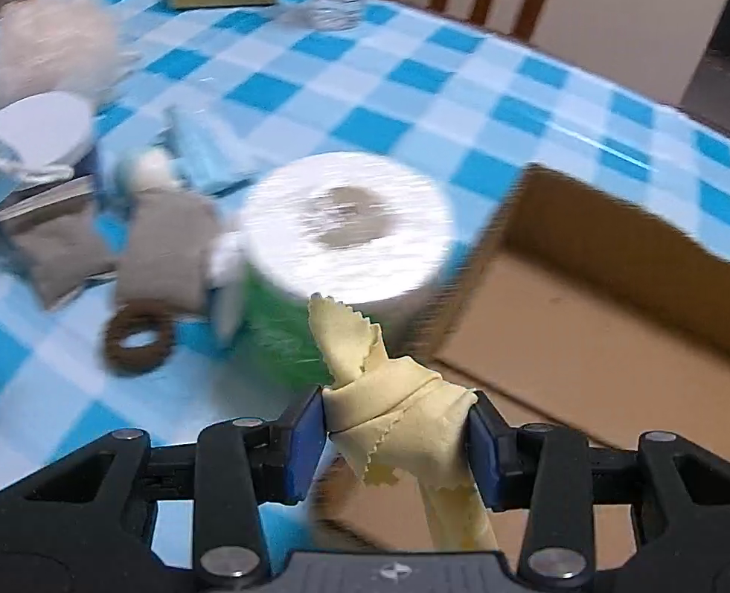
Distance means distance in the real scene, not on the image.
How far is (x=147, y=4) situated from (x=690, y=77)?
1.92m

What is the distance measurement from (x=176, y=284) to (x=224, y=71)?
0.27m

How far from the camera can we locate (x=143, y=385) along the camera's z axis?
11.62 inches

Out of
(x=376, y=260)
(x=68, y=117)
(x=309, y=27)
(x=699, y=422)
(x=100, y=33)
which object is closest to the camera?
(x=376, y=260)

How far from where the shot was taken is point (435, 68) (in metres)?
0.53

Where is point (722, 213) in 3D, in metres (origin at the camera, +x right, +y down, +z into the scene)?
(0.341, -0.077, 0.448)

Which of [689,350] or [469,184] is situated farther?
[469,184]

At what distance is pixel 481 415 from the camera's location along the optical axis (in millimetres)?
130

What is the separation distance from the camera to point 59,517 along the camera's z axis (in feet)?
0.22

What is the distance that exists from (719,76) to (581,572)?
3.26 meters

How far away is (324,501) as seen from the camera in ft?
0.66

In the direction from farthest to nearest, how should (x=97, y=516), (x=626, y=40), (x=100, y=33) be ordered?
(x=626, y=40), (x=100, y=33), (x=97, y=516)

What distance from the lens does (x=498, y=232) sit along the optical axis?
32.3cm

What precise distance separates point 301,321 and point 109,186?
0.785 ft

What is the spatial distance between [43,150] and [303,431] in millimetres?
294

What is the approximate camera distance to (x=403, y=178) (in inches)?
10.76

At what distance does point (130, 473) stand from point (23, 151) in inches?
12.25

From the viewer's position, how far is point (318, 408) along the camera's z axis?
0.14 m

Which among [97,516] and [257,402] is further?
[257,402]

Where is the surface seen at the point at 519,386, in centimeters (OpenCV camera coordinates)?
(8.7, 5.1, 30.4)

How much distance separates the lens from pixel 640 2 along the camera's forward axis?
5.303 feet

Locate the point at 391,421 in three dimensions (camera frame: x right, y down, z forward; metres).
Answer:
(0.007, 0.032, 0.141)

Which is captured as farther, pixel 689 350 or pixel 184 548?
pixel 689 350
